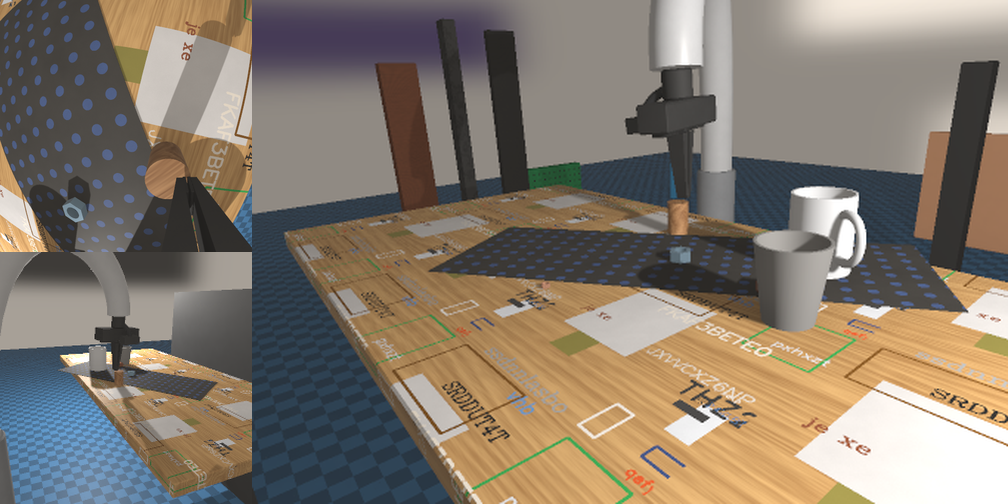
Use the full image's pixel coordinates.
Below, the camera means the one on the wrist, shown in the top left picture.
Question: Could you tell me how far apart the nut at <72, 212> and the surface at <161, 88> really are? (in millimetres) Reply in plain English.
Answer: Approximately 176 mm.

Question: depth from camera for the nut at <72, 212>
(in millimetres) Reply in plain English.
Answer: Its depth is about 175 mm.

Question: How far into the scene is the surface at <119, 47>, counting from the camera? (in millimetres) Reply in plain English.
Answer: The camera is 143 mm from the surface at <119, 47>.

